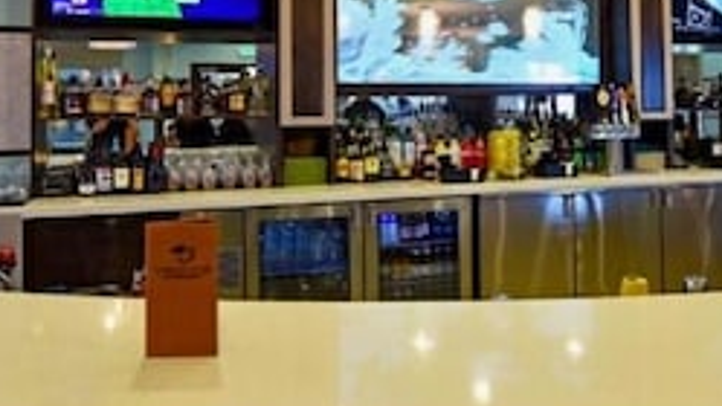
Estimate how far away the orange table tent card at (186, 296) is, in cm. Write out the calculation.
Edge pixels: (181, 217), (180, 358)
True span ~ 25.4 cm
Span in pixels = sqrt((181 - 180)**2 + (358 - 217)**2) = 141 px
Focal length ~ 820 px
Distance from the camera = focal length * true span / span in pixels = 820 * 25.4 / 141 = 147.7 cm
